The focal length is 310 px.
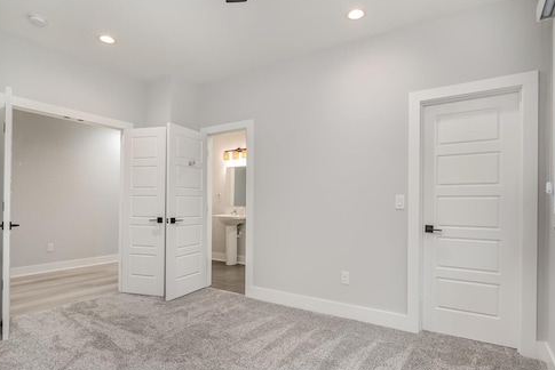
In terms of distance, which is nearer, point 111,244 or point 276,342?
point 276,342

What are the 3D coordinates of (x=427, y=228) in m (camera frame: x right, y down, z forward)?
(1.33, 0.40, 2.77)

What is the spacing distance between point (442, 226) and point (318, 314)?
1.45m

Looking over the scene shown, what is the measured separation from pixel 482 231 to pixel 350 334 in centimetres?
138

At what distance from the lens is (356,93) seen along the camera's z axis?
3.11m

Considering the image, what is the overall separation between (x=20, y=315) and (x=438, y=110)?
14.4ft

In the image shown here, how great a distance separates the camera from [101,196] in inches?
228

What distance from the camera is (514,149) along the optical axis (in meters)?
2.47

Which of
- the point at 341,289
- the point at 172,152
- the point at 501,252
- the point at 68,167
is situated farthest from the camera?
the point at 68,167

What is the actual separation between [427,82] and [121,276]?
13.0 feet

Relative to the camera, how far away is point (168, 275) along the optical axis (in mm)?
3566

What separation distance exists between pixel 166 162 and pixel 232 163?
2.32 m

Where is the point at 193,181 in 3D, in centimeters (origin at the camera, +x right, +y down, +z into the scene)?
(-107, -4, 401)

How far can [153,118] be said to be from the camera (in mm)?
4135

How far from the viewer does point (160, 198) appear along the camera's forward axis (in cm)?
376

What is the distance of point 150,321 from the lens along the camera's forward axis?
9.42ft

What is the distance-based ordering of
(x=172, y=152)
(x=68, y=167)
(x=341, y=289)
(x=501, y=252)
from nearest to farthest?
(x=501, y=252)
(x=341, y=289)
(x=172, y=152)
(x=68, y=167)

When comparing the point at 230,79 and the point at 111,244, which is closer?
the point at 230,79

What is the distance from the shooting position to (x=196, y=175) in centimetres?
405

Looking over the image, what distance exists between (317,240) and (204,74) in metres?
2.49

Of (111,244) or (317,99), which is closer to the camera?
(317,99)

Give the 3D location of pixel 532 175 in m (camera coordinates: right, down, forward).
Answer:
(1.89, -0.07, 2.33)

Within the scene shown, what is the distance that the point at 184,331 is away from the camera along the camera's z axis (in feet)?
8.68
